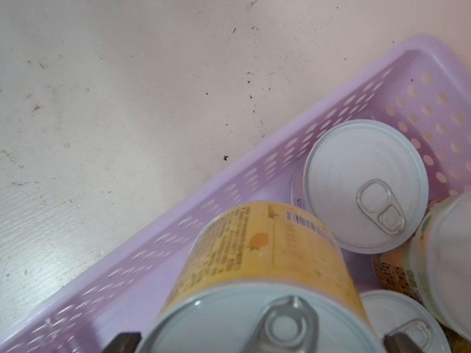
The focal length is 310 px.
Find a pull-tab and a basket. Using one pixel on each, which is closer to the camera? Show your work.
Pull-tab: at (375, 198), depth ≈ 18.2 cm
Basket: at (417, 90), depth ≈ 20.5 cm
Depths: 18.2 < 20.5
Closer: pull-tab
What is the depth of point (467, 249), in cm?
15.7
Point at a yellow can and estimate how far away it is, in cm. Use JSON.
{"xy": [250, 298], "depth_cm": 8.8}
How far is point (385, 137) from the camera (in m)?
0.189
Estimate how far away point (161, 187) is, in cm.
24.0
